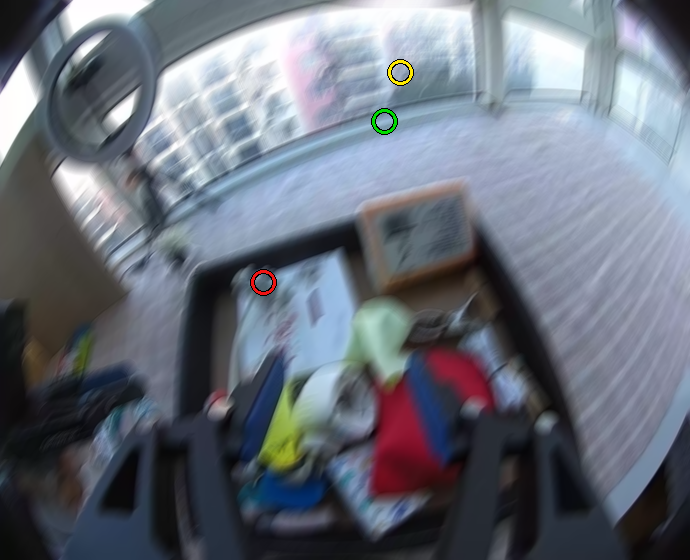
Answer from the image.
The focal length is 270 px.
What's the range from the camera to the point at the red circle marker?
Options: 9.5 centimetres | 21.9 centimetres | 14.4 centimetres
21.9 centimetres
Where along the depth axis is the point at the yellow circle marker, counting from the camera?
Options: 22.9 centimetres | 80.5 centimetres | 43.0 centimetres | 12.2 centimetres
43.0 centimetres
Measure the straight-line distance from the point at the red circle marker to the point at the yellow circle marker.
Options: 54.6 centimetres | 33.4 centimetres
54.6 centimetres
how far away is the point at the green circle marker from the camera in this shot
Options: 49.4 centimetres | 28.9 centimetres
49.4 centimetres
